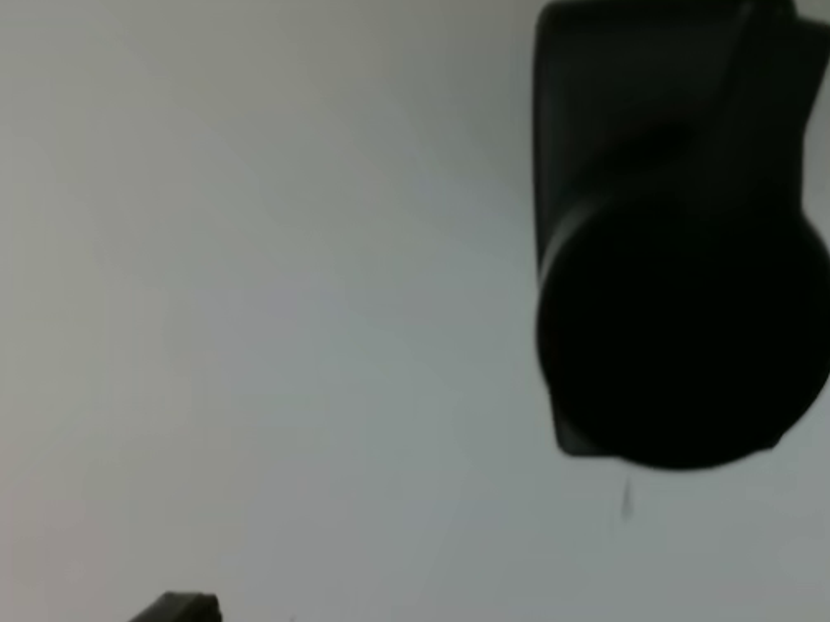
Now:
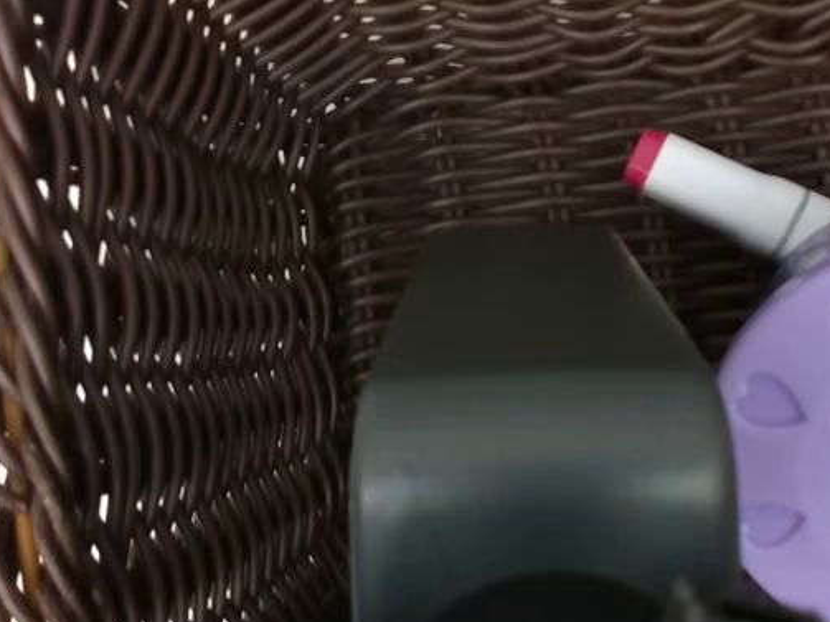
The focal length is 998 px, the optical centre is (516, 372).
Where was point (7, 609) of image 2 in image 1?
out of view
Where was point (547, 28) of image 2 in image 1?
out of view
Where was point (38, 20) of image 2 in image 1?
out of view
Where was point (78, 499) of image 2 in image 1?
out of view
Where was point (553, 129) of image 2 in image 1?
out of view
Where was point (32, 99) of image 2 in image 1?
out of view
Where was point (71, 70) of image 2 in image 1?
out of view
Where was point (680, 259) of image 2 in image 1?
out of view
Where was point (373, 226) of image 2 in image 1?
out of view
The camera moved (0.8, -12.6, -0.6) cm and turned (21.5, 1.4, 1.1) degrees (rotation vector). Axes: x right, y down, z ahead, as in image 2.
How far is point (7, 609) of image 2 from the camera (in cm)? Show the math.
Match in image 1: out of view, so can't triangulate
Depth ≈ 14.8 cm
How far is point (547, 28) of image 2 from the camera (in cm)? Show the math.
Match in image 1: out of view, so can't triangulate
Depth ≈ 22.4 cm
